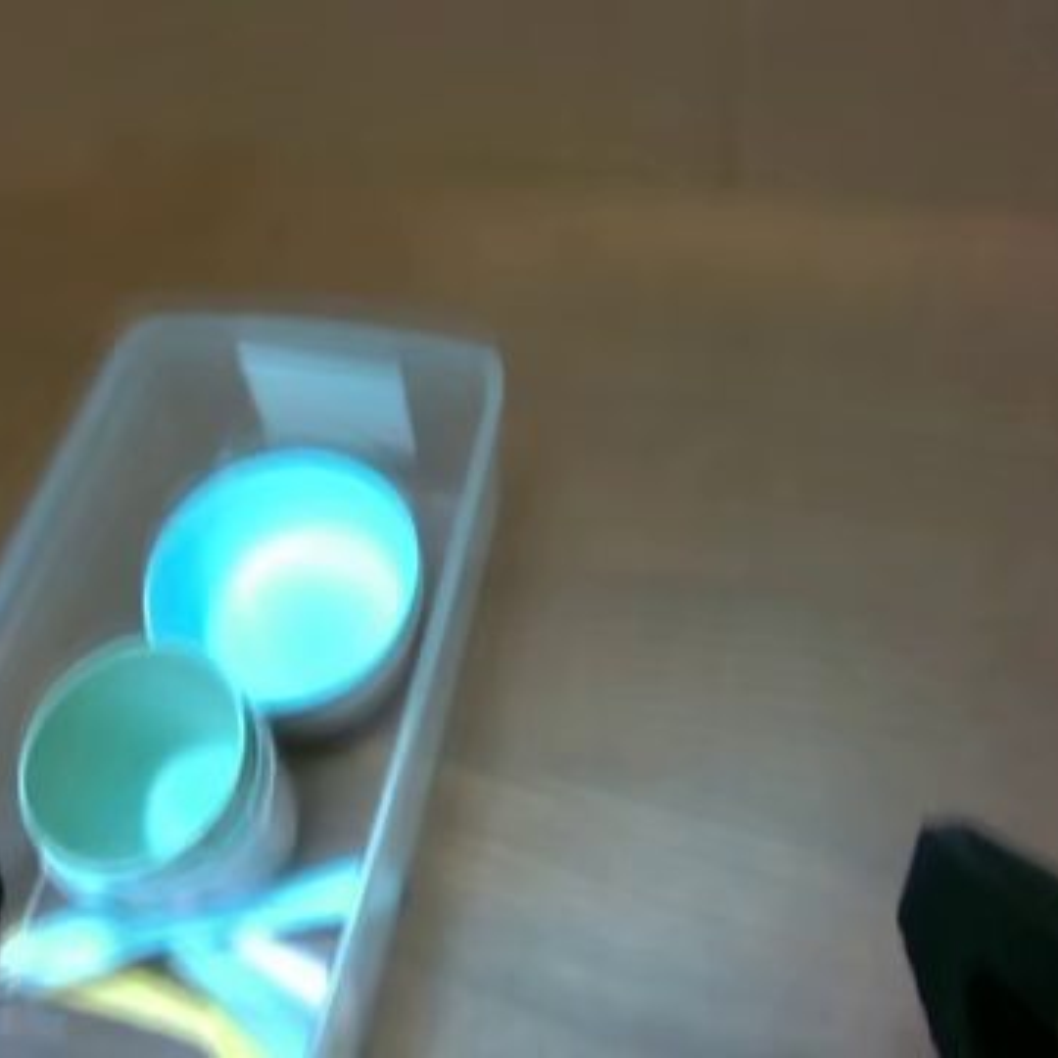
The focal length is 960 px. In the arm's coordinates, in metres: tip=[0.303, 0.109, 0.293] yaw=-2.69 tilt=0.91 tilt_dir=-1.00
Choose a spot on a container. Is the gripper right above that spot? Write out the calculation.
Container: at (224, 386)
Spot straight below the gripper: (557, 977)
Offset right in the image ~ -0.154 m
Offset up in the image ~ 0.270 m
Image right, in the arm's axes = (cos(yaw), sin(yaw)) = (cos(-2.69), sin(-2.69)) = (-0.900, -0.436)
Image up, in the arm's axes = (-sin(yaw), cos(yaw)) = (0.436, -0.900)
Move = offset right * image right + offset up * image up = -0.154 * (-0.900, -0.436) + 0.270 * (0.436, -0.900) = (0.256, -0.176) m
Target = tip + move = (0.303, 0.109) + (0.256, -0.176) = (0.559, -0.067) m
Distance to move = sqrt(0.256**2 + (-0.176)**2) = 0.311 m
Lined up (within 0.02 m)? 0.311 >= 0.02, so no
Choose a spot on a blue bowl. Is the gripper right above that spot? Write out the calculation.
Blue bowl: at (283, 574)
Spot straight below the gripper: (557, 977)
Offset right in the image ~ -0.119 m
Offset up in the image ~ 0.171 m
Image right, in the arm's axes = (cos(yaw), sin(yaw)) = (cos(-2.69), sin(-2.69)) = (-0.900, -0.436)
Image up, in the arm's axes = (-sin(yaw), cos(yaw)) = (0.436, -0.900)
Move = offset right * image right + offset up * image up = -0.119 * (-0.900, -0.436) + 0.171 * (0.436, -0.900) = (0.182, -0.102) m
Target = tip + move = (0.303, 0.109) + (0.182, -0.102) = (0.485, 0.007) m
Distance to move = sqrt(0.182**2 + (-0.102)**2) = 0.209 m
Lined up (within 0.02 m)? 0.209 >= 0.02, so no
